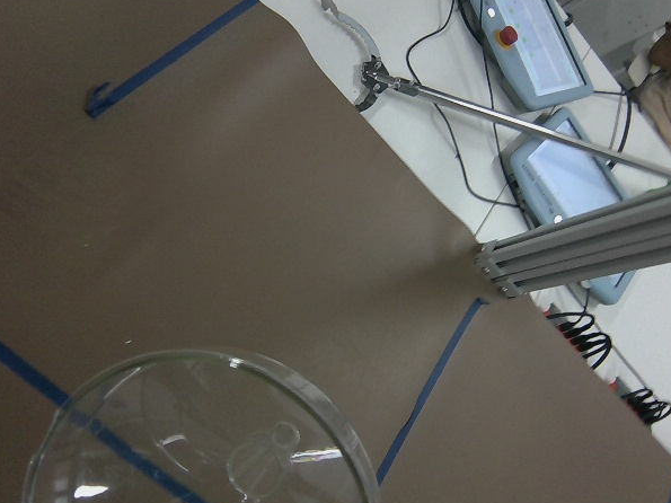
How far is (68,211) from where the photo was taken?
0.388 meters

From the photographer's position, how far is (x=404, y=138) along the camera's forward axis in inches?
28.49

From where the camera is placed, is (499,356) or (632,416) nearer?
(499,356)

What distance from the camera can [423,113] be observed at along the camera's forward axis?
76.6 cm

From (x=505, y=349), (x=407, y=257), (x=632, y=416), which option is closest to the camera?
(x=407, y=257)

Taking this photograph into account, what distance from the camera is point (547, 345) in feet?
2.002

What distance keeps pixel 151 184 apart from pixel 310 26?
0.384 meters

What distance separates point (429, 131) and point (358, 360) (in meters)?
0.405

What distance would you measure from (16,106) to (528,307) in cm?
54.8

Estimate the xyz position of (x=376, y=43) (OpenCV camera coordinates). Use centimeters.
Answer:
(5.9, -30.0, 76.2)

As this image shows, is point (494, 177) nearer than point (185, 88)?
No

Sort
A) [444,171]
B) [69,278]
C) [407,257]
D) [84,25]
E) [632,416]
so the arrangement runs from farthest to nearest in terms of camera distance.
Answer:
[444,171]
[632,416]
[407,257]
[84,25]
[69,278]

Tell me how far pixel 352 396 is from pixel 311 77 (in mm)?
310

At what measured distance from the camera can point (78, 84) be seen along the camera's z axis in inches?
16.32

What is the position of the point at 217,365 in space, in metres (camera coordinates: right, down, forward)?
(-0.053, 0.051, 0.232)

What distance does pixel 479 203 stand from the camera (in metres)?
0.740

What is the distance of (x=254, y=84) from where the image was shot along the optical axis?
488mm

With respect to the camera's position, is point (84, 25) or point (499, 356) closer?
point (84, 25)

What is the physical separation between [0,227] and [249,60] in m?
0.255

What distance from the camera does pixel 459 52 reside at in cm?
83.2

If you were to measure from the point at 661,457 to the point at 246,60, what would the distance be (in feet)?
2.184

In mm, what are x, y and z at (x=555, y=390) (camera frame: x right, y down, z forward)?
(249, 158, 589)

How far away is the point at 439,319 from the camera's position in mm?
530
